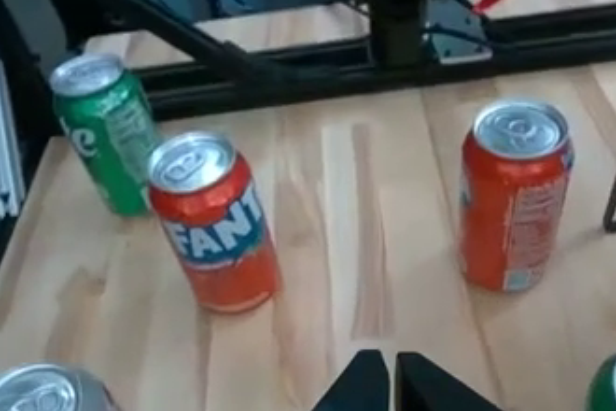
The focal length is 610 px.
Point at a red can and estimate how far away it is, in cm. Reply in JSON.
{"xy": [204, 198], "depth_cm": 35.7}
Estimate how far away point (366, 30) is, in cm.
66.8
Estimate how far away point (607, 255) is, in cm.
43.9
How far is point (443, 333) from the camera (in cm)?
41.3
